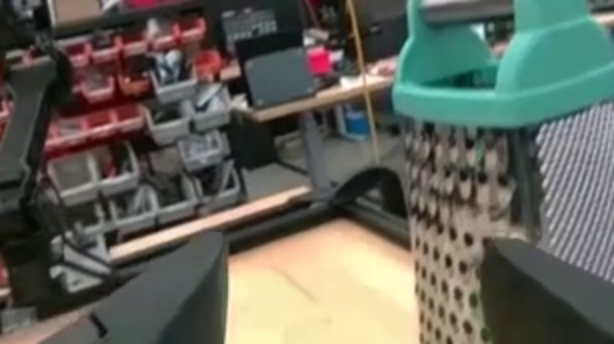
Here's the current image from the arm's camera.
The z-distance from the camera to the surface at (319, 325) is 55.3 centimetres.
